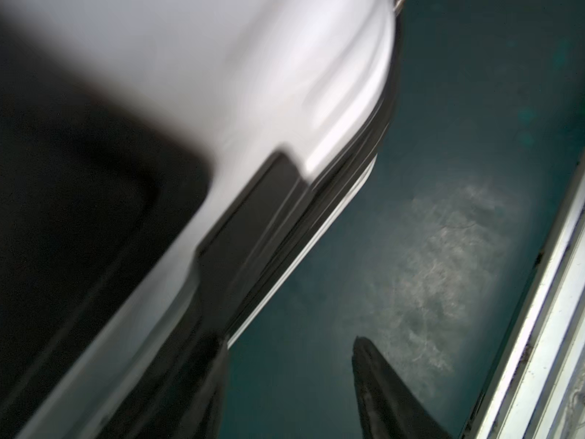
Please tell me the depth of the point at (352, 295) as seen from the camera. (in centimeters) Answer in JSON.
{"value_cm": 29.9}
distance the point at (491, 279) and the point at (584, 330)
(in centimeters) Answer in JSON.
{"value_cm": 9.8}
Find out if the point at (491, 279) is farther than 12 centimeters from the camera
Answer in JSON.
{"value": true}
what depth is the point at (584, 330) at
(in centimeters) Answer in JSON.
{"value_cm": 26.2}
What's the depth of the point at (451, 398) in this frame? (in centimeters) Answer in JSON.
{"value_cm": 27.7}
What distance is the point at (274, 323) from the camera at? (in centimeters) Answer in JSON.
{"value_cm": 30.9}
